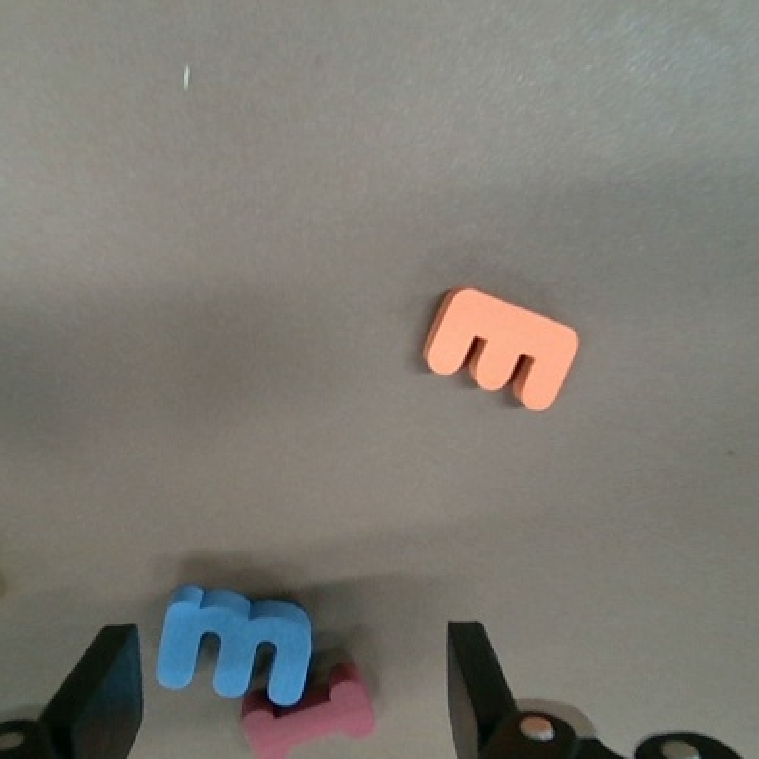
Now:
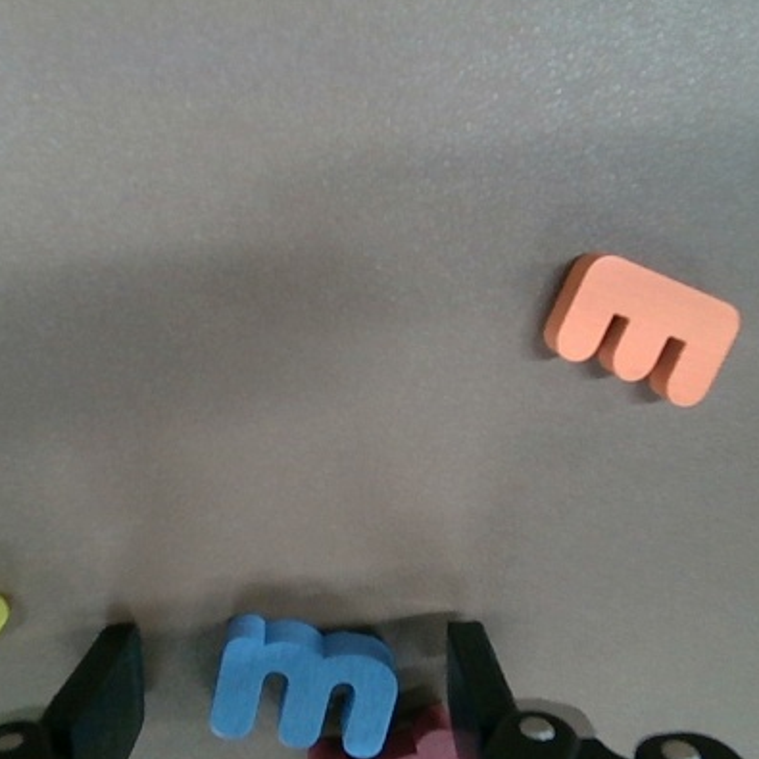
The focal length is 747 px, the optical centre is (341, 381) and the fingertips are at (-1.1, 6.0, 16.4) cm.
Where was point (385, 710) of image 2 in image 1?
[302, 664]
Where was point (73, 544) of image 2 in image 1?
[44, 527]
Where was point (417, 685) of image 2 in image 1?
[334, 646]
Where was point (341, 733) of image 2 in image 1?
[265, 684]
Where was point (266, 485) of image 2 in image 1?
[200, 477]
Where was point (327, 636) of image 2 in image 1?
[255, 604]
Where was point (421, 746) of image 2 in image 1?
[333, 695]
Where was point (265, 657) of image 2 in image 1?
[200, 618]
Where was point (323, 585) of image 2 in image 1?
[248, 559]
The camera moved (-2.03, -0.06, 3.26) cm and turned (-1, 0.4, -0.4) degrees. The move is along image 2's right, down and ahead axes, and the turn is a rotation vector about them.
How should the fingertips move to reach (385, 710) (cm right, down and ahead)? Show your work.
Same point in image 1: (302, 664)
Lens distortion: small
Without the rotation = (302, 664) rotated by (1, -0.4, 0.4) degrees = (295, 649)
Shift in x = 295 − 385 = -90 px
Pixels from centre = 295 − 341 = -46 px
Depth = (focal length × move right − pixels from centre × move ahead) / shift = (747 × (-2.03) − (-46) × 3.26) / (-90) = (-1516.41 − (-149.96)) / (-90) = -1366.45 / (-90) = 15.2 cm
Right of the camera = (x − centre x) × depth / focal length = (385 − 341) × 15.2 / 747 = 0.9 cm
Down from the camera = (y − centre y) × depth / focal length = (710 − 381) × 15.2 / 747 = 6.7 cm
From the fingertips = (right, down, depth) − fingertips = (0.9, 6.7, 15.2) − (-1.1, 6.0, 16.4) = (2.0, 0.7, -1.2) cm
Between the fingers? yes
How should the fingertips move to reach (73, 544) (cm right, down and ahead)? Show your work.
Same point in image 1: (44, 527)
Lens distortion: small
Without the rotation = (44, 527) rotated by (1, -0.4, 0.4) degrees = (38, 512)
Shift in x = 38 − 73 = -35 px
Pixels from centre = 38 − 341 = -303 px
Depth = (focal length × move right − pixels from centre × move ahead) / shift = (747 × (-2.03) − (-303) × 3.26) / (-35) = (-1516.41 − (-987.78)) / (-35) = -528.63 / (-35) = 15.1 cm
Right of the camera = (x − centre x) × depth / focal length = (73 − 341) × 15.1 / 747 = -5.4 cm
Down from the camera = (y − centre y) × depth / focal length = (544 − 381) × 15.1 / 747 = 3.3 cm
From the fingertips = (right, down, depth) − fingertips = (-5.4, 3.3, 15.1) − (-1.1, 6.0, 16.4) = (-4.3, -2.7, -1.3) cm
Between the fingers? no
